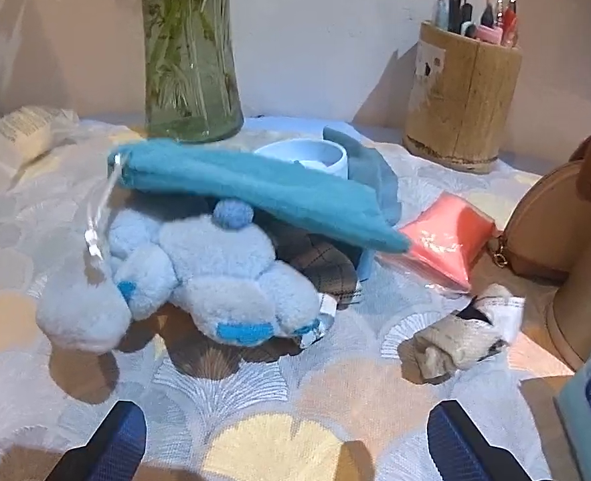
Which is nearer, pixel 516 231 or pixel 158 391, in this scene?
pixel 158 391

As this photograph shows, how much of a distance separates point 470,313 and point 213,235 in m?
0.112

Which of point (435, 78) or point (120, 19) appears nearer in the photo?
point (435, 78)

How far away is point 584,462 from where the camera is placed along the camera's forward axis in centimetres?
12.2

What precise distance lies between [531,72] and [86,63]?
0.476 metres

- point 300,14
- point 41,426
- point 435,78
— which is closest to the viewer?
point 41,426

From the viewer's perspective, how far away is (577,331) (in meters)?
0.170

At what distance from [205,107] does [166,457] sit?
0.969 ft

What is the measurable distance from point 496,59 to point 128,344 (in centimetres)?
31.4

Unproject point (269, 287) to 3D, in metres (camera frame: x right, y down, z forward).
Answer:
(-0.009, 0.017, 0.149)

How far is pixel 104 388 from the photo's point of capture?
154mm

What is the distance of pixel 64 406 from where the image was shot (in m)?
0.144

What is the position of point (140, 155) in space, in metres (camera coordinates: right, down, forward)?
(-0.060, -0.035, 0.152)

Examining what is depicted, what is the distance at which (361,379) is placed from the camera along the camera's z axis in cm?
16.5

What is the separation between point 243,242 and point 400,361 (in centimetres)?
8.7

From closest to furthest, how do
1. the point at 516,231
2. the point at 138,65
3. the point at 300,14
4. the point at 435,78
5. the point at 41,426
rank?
the point at 41,426, the point at 516,231, the point at 435,78, the point at 300,14, the point at 138,65

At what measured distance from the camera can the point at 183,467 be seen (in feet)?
0.427

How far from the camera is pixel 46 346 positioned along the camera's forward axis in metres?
0.169

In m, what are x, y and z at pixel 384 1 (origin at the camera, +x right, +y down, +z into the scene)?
(0.083, -0.227, 0.336)

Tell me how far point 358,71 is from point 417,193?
0.556ft

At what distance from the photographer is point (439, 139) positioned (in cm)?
32.5

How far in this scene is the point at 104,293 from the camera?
11.3cm

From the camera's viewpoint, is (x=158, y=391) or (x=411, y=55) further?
(x=411, y=55)
